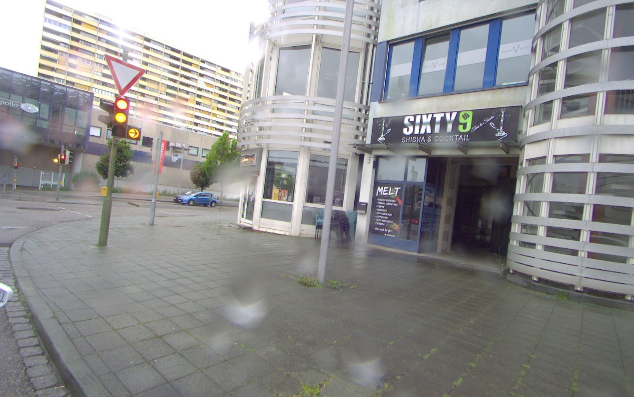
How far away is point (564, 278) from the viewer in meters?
6.31

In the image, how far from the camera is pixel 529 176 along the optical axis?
24.3 feet

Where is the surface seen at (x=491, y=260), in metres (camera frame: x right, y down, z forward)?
(5.99, 1.76, 11.30)

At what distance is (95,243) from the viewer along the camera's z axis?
7.44 meters

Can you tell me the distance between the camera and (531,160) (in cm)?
733

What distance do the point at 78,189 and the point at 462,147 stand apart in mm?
43947

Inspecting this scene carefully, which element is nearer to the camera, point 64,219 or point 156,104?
point 156,104

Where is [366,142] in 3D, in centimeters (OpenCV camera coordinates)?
(175, -229, 1188)

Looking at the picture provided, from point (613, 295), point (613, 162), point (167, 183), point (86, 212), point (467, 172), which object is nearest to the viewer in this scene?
point (613, 295)

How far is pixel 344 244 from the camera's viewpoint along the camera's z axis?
11.2m

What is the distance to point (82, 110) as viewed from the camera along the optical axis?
133 ft

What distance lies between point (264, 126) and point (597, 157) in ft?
32.9

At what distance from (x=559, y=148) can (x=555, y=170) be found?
42 centimetres

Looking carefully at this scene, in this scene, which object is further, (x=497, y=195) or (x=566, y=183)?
(x=497, y=195)

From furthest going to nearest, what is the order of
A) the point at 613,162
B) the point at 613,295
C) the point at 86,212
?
the point at 86,212
the point at 613,162
the point at 613,295

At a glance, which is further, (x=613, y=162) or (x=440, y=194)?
(x=440, y=194)

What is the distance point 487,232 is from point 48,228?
699 inches

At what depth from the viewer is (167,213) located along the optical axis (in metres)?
19.2

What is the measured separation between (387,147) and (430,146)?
1.37 meters

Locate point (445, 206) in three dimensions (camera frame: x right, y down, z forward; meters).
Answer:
(4.59, -0.02, 11.77)

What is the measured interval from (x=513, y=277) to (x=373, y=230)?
5.04m

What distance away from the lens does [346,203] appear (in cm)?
1254

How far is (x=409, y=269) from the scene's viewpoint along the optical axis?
7747 mm
